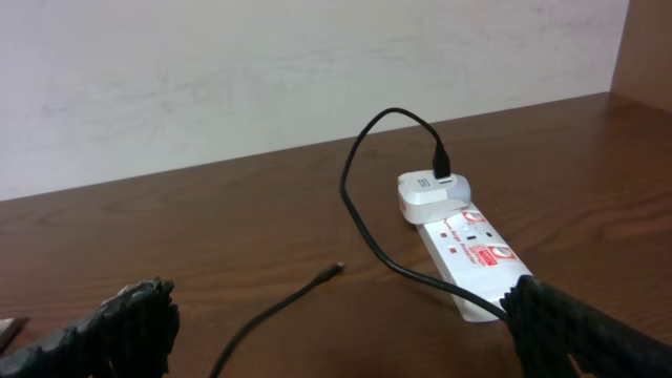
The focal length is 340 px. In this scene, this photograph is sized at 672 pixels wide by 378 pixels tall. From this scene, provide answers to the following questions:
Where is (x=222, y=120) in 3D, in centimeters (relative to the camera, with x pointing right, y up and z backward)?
(-18.8, 11.4, -57.8)

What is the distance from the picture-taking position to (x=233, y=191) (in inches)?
20.34

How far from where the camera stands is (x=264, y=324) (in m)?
0.30

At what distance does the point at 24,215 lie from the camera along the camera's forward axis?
1.852 feet

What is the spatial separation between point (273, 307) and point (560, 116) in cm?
54.6

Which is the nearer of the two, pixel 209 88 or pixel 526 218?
pixel 526 218

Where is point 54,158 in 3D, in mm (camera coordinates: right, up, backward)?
(-483, 51, -585)

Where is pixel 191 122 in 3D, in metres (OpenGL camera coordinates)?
(-0.239, 0.110, -0.575)

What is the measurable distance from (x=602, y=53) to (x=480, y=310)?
1.913 ft

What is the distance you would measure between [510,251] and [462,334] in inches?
3.31

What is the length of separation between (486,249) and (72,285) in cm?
44.6

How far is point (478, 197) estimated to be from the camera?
40.7 cm

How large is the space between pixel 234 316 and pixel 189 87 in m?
0.39

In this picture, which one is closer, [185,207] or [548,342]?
[548,342]

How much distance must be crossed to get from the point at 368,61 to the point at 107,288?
1.563 ft

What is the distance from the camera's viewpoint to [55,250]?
457 mm

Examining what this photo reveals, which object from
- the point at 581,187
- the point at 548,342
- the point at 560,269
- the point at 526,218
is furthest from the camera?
the point at 581,187

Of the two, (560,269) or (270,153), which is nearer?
(560,269)

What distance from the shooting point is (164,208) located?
50.7 cm

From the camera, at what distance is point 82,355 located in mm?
64

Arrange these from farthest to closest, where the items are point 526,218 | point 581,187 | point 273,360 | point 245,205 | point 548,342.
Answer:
point 245,205 > point 581,187 > point 526,218 > point 273,360 > point 548,342

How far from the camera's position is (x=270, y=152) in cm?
61.7

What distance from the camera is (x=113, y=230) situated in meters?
0.48
